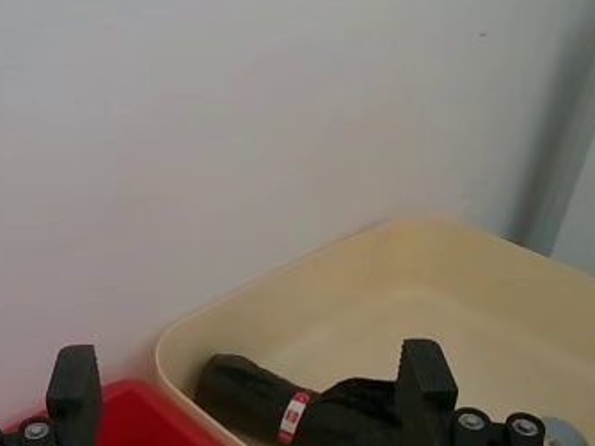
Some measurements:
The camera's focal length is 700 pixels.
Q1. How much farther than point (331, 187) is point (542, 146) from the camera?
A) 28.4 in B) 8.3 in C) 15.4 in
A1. C

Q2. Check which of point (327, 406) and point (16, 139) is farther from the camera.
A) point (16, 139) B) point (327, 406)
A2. B

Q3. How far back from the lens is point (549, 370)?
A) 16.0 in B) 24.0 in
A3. B

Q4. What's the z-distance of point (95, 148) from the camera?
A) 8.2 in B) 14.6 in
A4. B

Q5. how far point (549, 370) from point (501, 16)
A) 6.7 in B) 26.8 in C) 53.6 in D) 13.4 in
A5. D

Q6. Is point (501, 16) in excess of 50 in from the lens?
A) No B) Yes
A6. A

